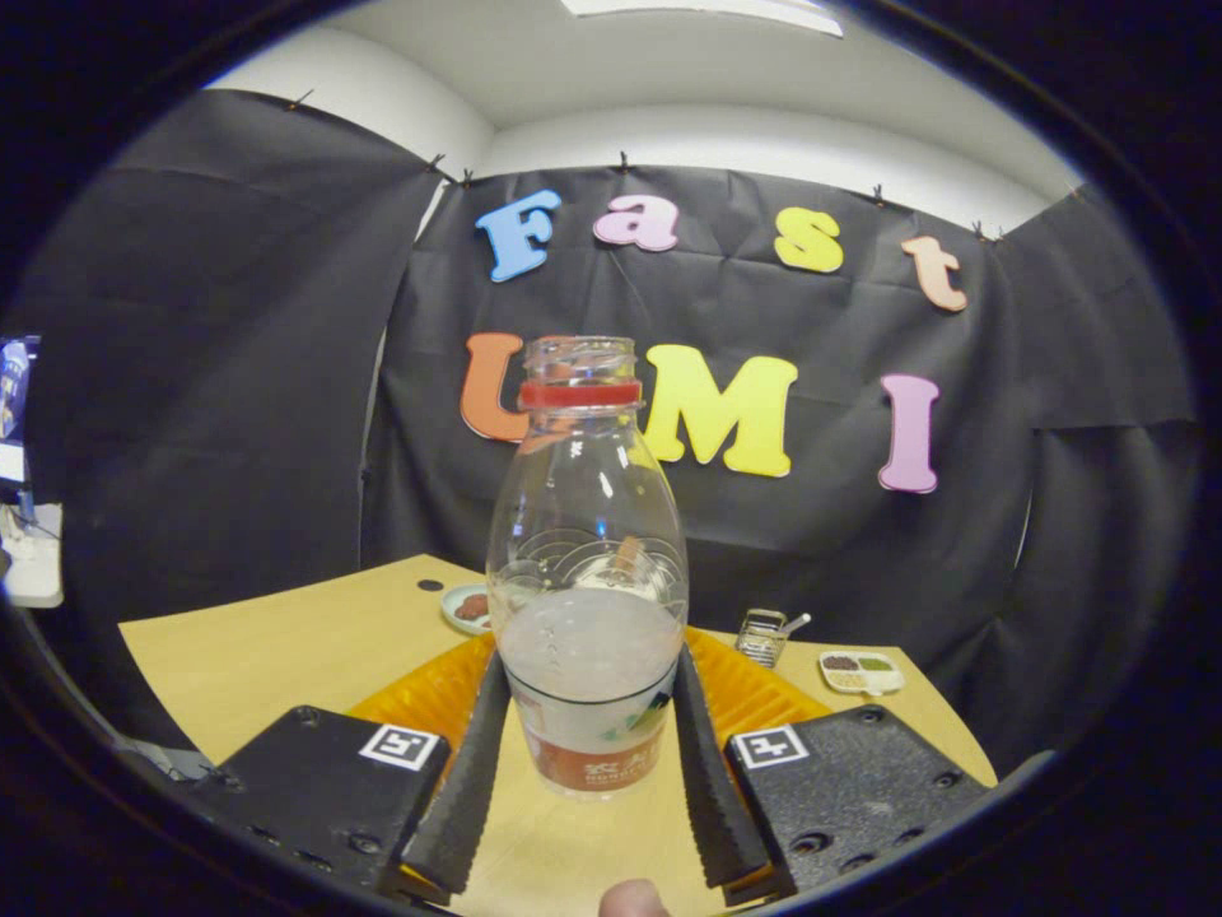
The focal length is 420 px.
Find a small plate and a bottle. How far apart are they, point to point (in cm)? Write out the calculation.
Small plate: at (458, 594), depth ≈ 73.7 cm
Bottle: at (583, 564), depth ≈ 9.5 cm
Difference across the image ≈ 34.0 cm
Depth difference = 73.7 - 9.5 = 64.2 cm
Straight-line distance = sqrt(difference across the image^2 + depth difference^2) = sqrt(34.0^2 + 64.2^2) = 72.6 cm
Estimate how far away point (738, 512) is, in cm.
82.3
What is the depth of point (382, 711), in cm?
7.9
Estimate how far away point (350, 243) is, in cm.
94.2
